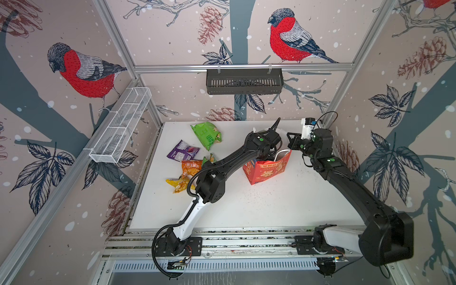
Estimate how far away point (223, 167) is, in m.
0.57
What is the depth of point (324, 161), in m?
0.58
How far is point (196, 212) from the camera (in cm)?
60.5
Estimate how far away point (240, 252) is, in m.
0.73
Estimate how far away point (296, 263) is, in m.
0.71
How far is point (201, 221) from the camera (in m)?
0.82
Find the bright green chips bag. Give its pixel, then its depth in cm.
(209, 134), 106.4 cm
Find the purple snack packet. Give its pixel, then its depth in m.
(182, 152), 1.020 m
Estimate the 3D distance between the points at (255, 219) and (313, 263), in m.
0.28
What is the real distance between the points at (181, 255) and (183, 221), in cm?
21.9
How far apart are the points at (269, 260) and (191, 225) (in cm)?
36.3
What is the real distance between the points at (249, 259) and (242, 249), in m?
0.04
